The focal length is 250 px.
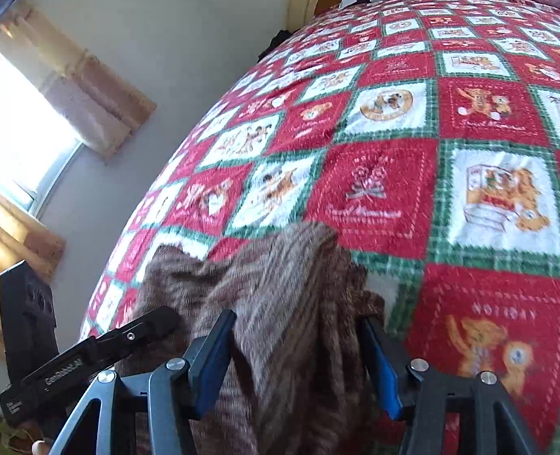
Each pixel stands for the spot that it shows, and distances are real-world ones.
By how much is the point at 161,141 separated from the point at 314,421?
1.441 meters

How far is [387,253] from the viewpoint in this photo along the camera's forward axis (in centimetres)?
13.3

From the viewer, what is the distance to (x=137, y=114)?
1073 mm

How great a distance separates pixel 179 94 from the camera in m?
1.251

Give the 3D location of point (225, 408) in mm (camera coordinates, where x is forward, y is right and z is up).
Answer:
(93, -27, -83)

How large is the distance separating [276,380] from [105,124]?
1.343 meters

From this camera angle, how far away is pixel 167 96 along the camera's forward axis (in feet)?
3.947

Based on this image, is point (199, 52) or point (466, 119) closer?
point (466, 119)

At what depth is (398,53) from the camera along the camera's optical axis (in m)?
0.262

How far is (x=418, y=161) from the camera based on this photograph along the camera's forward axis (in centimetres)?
15.1

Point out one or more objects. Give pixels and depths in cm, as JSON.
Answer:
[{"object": "quilt", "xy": [477, 165], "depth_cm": 12.2}]

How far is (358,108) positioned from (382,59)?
0.141 m

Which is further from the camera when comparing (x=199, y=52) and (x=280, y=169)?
(x=199, y=52)

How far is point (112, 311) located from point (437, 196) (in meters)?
0.422

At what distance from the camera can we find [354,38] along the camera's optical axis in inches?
16.65

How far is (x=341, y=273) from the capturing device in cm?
11.1

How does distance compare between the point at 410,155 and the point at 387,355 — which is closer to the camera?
the point at 387,355

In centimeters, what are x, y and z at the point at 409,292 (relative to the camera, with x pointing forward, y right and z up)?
(11.3, 6.6, -3.2)
